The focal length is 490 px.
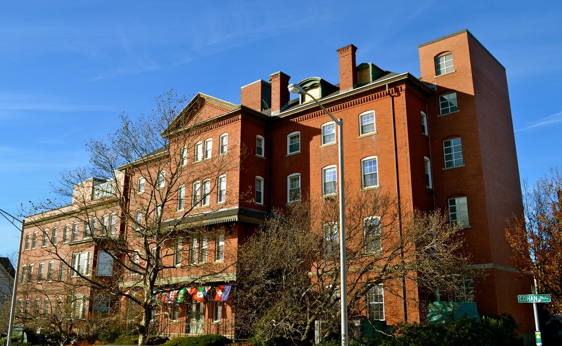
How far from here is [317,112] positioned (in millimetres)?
32750

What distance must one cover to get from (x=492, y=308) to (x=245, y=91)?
944 inches

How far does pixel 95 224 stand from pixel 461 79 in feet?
92.7

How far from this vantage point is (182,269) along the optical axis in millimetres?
31938

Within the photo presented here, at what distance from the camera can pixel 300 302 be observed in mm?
20953

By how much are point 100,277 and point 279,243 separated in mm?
19168

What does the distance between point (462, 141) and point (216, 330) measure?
18.5 m

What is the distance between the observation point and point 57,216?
29906mm

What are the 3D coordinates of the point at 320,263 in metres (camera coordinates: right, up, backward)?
(1.89, -4.35, -23.80)

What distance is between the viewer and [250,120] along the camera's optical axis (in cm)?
3391

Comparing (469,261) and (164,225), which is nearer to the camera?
(469,261)

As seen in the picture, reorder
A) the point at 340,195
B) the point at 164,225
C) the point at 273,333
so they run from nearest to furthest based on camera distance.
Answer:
the point at 340,195 < the point at 273,333 < the point at 164,225

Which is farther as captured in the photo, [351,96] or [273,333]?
[351,96]

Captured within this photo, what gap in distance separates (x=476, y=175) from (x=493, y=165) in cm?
246

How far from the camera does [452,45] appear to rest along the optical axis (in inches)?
1242

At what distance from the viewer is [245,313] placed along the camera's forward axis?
82.3 feet

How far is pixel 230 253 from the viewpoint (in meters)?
28.1

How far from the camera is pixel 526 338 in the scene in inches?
1102

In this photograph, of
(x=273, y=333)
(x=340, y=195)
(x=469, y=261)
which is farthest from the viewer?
(x=469, y=261)

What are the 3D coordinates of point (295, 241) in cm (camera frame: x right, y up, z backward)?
(66, -310, -2219)

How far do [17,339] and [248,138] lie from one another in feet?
84.5

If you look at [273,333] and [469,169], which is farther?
[469,169]

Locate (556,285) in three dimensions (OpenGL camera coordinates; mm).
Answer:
(15630, -6364, -27969)
